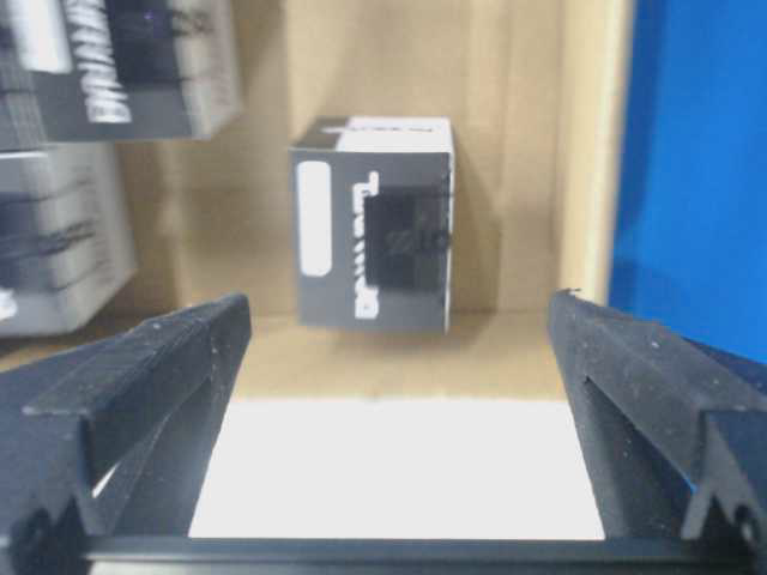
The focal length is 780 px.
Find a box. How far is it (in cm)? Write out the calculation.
Pixel: (374, 179)
Opposite edges: (296, 223), (451, 223)
Span in pixels = 451 - 296 = 155 px
True span ≈ 4.9 cm
Depth = focal length · true span / span in pixels = 780 · 4.9 / 155 = 24.7 cm
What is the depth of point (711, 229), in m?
0.299
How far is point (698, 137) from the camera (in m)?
0.285
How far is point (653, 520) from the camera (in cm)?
11.8
